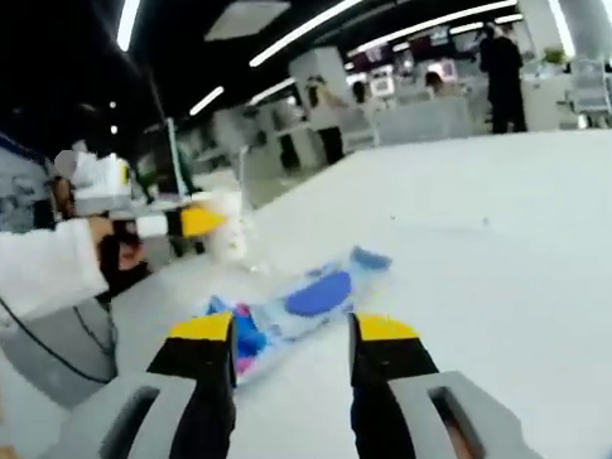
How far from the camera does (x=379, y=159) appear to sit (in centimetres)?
96.7

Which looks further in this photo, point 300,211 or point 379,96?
point 379,96

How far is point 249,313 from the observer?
376mm

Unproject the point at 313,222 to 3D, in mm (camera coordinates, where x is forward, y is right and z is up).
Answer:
(664, 19, 17)

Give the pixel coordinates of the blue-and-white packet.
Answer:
(293,307)

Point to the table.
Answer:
[526, 265]

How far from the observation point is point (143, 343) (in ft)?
1.316

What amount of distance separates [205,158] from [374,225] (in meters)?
4.688

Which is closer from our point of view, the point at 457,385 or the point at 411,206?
the point at 457,385

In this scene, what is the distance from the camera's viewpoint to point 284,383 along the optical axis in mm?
275

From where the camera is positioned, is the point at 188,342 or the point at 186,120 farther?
the point at 186,120

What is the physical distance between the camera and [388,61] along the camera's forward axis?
3.008m

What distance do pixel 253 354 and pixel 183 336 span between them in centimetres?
24.5

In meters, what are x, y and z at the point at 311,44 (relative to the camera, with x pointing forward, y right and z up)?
(3.938, 0.144, 3.262)

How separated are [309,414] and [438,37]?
11.570 feet

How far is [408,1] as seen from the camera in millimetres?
3447

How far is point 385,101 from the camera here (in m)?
3.319

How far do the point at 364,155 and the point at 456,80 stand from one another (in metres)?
2.521

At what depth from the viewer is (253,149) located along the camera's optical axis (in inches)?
184.68
